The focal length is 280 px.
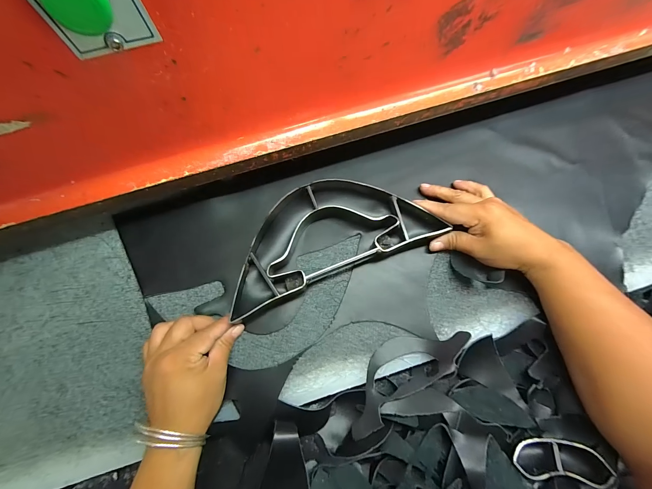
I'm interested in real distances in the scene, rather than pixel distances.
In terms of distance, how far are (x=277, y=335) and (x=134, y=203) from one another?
9.42 inches

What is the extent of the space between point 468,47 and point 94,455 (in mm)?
586

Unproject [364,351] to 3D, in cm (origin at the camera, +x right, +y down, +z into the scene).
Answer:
(4.5, 12.3, 31.9)

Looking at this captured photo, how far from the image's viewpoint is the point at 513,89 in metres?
0.36

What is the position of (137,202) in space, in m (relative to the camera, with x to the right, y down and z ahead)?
(-0.234, -0.052, 0.345)

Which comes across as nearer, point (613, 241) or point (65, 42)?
point (65, 42)

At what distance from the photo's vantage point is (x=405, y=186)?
389mm

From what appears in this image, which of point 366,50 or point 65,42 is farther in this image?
point 366,50

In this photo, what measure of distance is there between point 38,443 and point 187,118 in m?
0.37

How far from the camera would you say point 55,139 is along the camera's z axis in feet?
0.88

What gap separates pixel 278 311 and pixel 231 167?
0.18 m

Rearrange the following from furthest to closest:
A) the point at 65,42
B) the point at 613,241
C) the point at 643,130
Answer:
the point at 643,130, the point at 613,241, the point at 65,42

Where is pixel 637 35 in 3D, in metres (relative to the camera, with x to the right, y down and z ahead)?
(0.415, -0.278, 0.370)

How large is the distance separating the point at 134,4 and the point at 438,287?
376 mm

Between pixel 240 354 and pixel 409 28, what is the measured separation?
38.0cm

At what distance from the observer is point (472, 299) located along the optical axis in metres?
0.34

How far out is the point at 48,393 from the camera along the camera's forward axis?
0.991ft

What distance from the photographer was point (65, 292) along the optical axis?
13.38 inches

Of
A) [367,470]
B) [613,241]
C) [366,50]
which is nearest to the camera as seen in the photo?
[366,50]

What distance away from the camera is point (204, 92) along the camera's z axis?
0.855 ft

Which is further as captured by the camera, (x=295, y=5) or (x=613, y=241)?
(x=613, y=241)

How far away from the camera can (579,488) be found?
0.28m

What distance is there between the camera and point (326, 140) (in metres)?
0.34
